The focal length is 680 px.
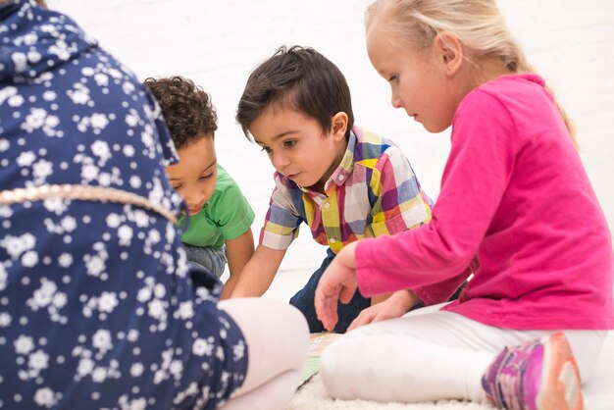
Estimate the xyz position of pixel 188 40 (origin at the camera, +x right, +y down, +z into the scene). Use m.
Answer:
(-0.50, -0.70, 2.91)

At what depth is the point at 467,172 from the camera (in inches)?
32.5

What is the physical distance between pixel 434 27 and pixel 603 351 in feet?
1.89

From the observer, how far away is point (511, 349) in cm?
80

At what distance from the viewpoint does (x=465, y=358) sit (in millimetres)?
846

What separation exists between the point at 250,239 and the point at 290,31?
1.52 m

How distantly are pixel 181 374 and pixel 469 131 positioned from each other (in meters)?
0.44

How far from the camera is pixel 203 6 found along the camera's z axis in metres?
2.90

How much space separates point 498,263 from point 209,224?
0.80 metres

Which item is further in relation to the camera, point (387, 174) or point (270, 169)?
point (270, 169)

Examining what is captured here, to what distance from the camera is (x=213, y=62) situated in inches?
115

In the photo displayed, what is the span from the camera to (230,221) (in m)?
1.54

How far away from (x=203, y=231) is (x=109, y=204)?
93 centimetres

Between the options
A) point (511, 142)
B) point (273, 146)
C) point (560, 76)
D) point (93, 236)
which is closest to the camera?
point (93, 236)

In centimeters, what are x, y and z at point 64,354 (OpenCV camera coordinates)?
(-22, 14, 63)

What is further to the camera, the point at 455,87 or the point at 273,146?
the point at 273,146

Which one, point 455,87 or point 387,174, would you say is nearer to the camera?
point 455,87

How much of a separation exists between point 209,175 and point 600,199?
2.04m

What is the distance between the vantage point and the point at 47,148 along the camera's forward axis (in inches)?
24.8

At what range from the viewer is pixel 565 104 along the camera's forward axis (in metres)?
2.82

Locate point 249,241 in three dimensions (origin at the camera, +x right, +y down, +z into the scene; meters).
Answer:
(-0.13, 0.09, 1.60)

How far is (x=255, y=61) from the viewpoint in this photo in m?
2.90

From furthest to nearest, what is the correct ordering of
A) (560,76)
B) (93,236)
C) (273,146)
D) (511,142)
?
(560,76), (273,146), (511,142), (93,236)
